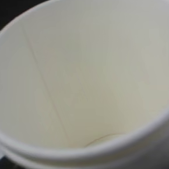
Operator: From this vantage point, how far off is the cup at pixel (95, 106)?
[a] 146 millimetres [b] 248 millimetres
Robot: [a]
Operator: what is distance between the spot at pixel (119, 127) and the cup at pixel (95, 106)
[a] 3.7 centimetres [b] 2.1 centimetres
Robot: [b]
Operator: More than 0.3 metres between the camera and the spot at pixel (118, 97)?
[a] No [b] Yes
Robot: [a]
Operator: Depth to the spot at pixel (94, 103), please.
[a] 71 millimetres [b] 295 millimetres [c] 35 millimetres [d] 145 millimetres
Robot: [d]
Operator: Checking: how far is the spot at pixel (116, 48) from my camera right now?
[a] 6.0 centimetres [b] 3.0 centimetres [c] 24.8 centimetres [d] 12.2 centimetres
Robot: [d]
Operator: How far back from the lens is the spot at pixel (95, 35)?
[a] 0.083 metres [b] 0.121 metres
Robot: [b]
